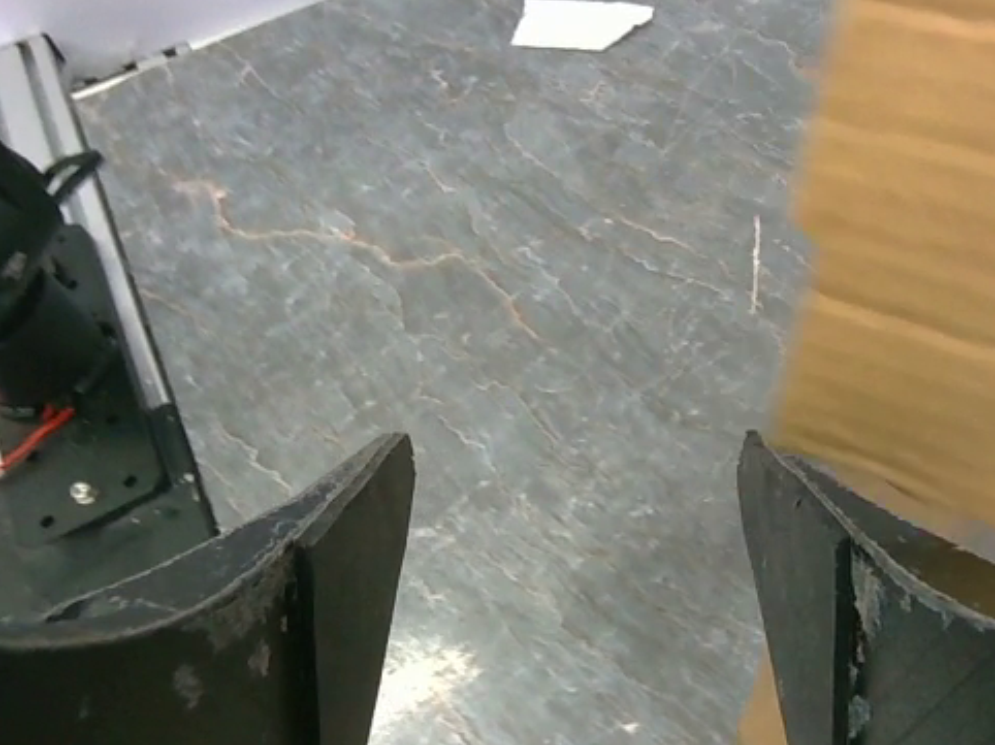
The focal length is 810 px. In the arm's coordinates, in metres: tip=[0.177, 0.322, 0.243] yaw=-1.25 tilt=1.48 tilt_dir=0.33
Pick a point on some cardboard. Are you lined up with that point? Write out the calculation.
Cardboard: at (967, 116)
Spot straight below the gripper: (605, 703)
Offset right in the picture ~ 0.042 m
Offset up in the picture ~ -0.007 m (as if seen from straight overhead; perspective puts the point's pixel above the landing spot)
Picture right, in the arm's axes = (cos(yaw), sin(yaw)) = (cos(-1.25), sin(-1.25)) = (0.315, -0.949)
Picture up, in the arm's axes = (-sin(yaw), cos(yaw)) = (0.949, 0.315)
Move = offset right * picture right + offset up * picture up = 0.042 * (0.315, -0.949) + (-0.007) * (0.949, 0.315) = (0.007, -0.042) m
Target = tip + move = (0.177, 0.322) + (0.007, -0.042) = (0.184, 0.280) m
Length of the move = sqrt(0.007**2 + (-0.042)**2) = 0.043 m
Lined up (within 0.02 m)? 0.043 >= 0.02, so no
